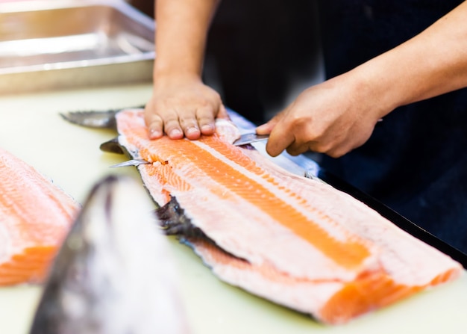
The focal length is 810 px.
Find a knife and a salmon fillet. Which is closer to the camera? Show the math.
Knife: pixel (250, 138), depth: about 120.0 cm
Salmon fillet: pixel (283, 226), depth: about 95.4 cm
Compare the depths: 95.4 < 120.0
Answer: salmon fillet
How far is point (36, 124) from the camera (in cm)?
137.2
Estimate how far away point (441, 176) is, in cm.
132.6
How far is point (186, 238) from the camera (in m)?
0.99
